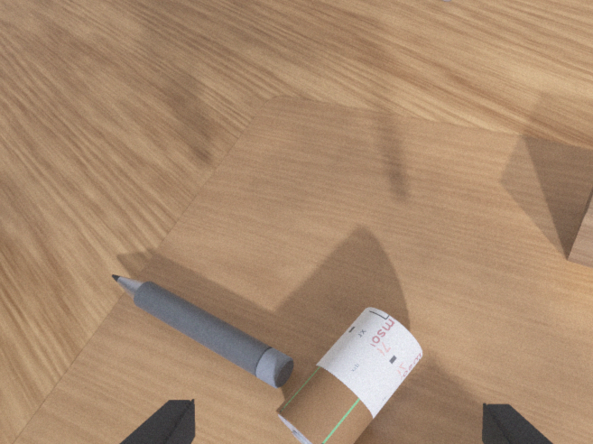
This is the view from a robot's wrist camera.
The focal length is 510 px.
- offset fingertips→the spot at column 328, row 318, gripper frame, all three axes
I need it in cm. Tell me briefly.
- 0.5cm left, 0.1cm up and 10.8cm forward in the hand's frame.
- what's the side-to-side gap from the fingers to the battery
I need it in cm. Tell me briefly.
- That's 0.5cm right.
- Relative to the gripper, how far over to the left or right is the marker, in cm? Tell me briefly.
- Maybe 6.3cm left.
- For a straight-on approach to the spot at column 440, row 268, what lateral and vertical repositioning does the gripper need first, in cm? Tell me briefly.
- Shift it 5.4cm right and 2.5cm up.
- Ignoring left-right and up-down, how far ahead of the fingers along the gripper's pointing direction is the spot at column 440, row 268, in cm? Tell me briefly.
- The spot at column 440, row 268 is 11.9cm ahead.
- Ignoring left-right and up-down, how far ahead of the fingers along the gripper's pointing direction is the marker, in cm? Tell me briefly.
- Around 9.4cm to go.
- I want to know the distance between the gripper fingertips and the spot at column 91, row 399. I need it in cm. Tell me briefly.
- I'd put it at 16.0cm.
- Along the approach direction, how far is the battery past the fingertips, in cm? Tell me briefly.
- About 5.1cm along the axis.
